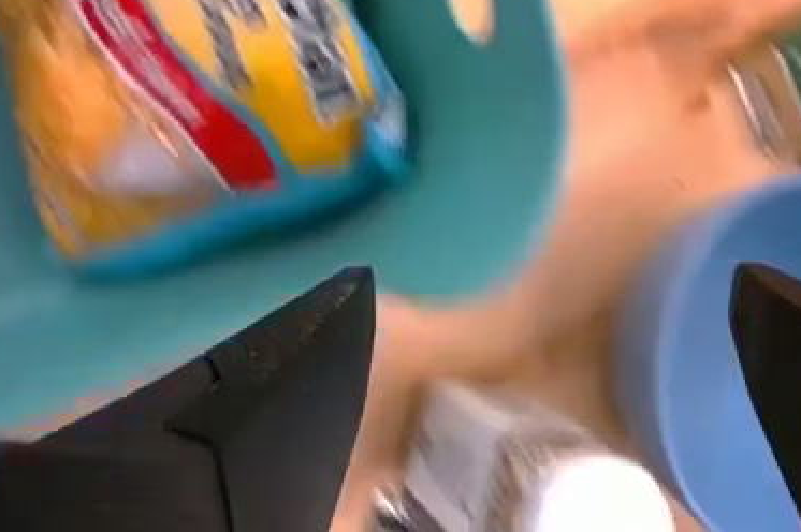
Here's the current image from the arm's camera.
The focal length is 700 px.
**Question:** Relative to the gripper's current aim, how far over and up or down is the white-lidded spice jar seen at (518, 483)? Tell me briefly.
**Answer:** 3 mm to the left and 96 mm down.

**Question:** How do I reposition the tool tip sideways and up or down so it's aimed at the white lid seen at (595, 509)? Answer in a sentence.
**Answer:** Go 17 mm to the right and 93 mm down.

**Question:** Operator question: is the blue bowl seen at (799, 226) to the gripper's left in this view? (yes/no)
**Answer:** No.

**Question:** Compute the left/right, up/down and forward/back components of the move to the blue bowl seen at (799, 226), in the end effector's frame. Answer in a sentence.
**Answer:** The hand-frame displacement from the fingertips to the blue bowl seen at (799, 226) is 125 mm to the right, 72 mm down and 184 mm forward.

